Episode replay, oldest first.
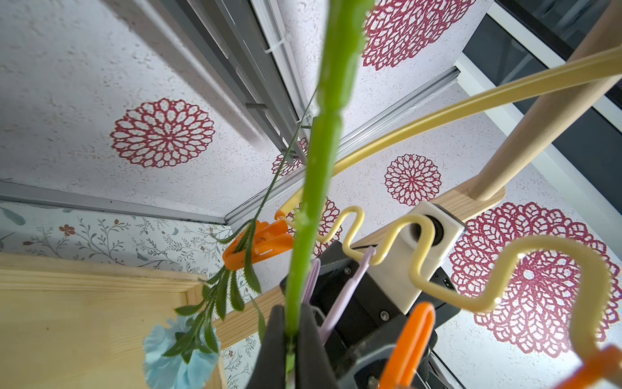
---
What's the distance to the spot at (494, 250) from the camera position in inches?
About 24.6in.
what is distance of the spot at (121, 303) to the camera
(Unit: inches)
About 13.4in.
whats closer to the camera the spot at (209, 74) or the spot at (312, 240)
The spot at (312, 240).
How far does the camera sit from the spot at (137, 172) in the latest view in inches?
About 16.8in.
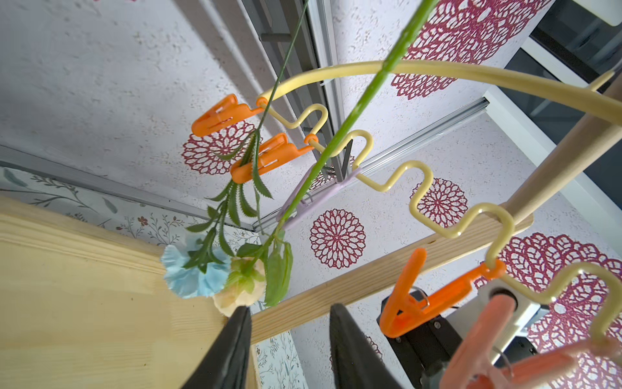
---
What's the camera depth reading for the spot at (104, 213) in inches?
About 13.2in.
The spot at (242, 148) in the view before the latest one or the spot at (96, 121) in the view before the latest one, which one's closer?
The spot at (96, 121) in the view before the latest one.
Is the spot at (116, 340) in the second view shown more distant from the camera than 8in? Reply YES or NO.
YES.
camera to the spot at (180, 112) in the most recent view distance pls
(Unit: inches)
About 13.6in.
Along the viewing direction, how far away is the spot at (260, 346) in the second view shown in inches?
About 21.4in.
